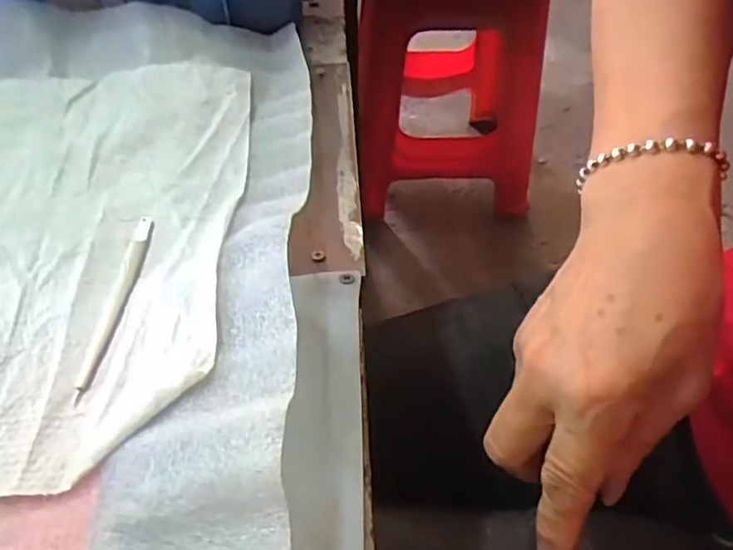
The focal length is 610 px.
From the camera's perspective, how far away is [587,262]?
25.2 cm

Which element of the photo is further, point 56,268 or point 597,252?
point 56,268

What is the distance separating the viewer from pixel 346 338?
0.269 m

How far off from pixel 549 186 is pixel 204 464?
4.325ft

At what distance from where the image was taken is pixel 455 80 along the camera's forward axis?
1.501 meters

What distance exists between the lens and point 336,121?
39.4 cm

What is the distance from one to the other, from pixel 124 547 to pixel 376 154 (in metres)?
0.981

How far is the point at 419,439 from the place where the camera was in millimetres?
385

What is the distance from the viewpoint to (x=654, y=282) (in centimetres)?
22.9

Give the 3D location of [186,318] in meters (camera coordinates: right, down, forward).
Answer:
(-0.078, 0.019, 0.266)

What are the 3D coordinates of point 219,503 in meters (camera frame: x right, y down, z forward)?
(-0.047, 0.074, 0.198)

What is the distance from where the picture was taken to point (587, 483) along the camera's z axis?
0.232 meters

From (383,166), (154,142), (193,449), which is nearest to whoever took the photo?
(193,449)

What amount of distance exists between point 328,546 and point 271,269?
0.370ft

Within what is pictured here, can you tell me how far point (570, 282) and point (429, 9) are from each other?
834mm

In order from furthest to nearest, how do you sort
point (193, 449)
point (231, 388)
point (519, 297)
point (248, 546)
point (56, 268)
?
point (519, 297)
point (56, 268)
point (231, 388)
point (193, 449)
point (248, 546)

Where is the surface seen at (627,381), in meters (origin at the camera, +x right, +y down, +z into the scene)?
(0.093, 0.038, 0.218)

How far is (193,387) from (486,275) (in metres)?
1.050

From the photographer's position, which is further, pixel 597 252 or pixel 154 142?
pixel 154 142

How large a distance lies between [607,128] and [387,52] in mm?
759

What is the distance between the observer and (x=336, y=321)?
276mm

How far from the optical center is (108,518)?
0.700ft

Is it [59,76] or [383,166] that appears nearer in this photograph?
[59,76]
